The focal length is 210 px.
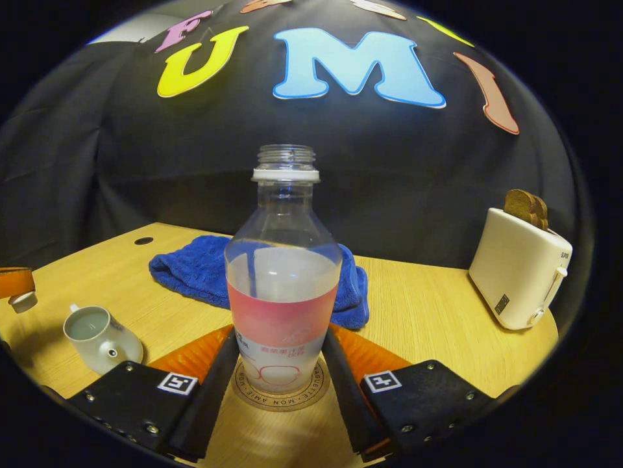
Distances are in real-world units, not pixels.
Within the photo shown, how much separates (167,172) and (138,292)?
0.423 m

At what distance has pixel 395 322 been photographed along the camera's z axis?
0.236m

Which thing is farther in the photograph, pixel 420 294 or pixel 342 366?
pixel 420 294

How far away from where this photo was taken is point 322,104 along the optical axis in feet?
1.099

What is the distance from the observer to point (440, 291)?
0.986 feet

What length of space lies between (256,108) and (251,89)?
0.066 metres

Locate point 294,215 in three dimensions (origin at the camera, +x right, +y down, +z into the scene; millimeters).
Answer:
(-8, -9, 93)

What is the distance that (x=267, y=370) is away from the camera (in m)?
0.101

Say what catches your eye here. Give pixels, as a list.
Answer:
- water bottle (282, 286)
- teapot (100, 338)

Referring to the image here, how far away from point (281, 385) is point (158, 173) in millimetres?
684

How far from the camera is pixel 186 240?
47.0 cm

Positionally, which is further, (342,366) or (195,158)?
(195,158)

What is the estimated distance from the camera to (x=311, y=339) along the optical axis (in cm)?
9.9

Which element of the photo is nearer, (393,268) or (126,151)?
(393,268)

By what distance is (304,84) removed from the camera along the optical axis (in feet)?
1.056

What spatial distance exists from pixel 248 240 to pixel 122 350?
0.188 metres

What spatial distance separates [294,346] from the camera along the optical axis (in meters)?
0.094

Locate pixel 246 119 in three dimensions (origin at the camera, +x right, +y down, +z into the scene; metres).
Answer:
(-0.133, -0.290, 0.382)
